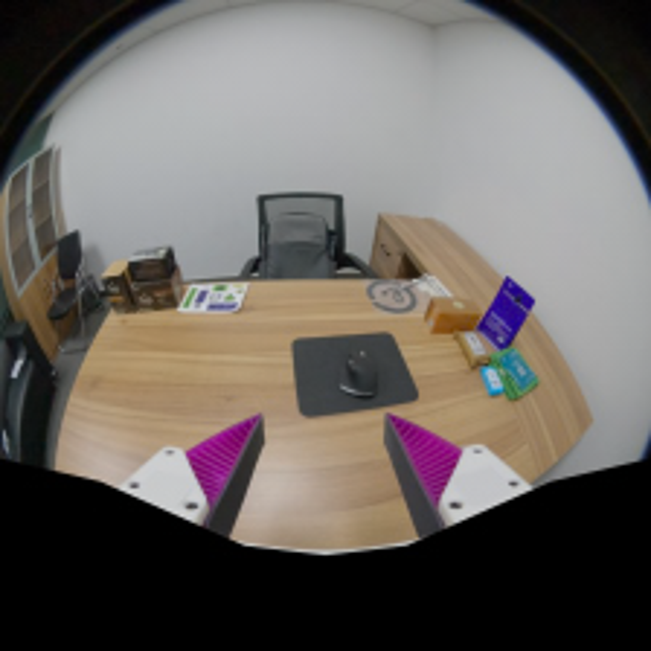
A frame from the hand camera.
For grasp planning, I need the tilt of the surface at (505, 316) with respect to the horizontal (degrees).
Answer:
79
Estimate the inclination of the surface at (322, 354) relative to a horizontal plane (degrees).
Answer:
1
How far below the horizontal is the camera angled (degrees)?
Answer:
43
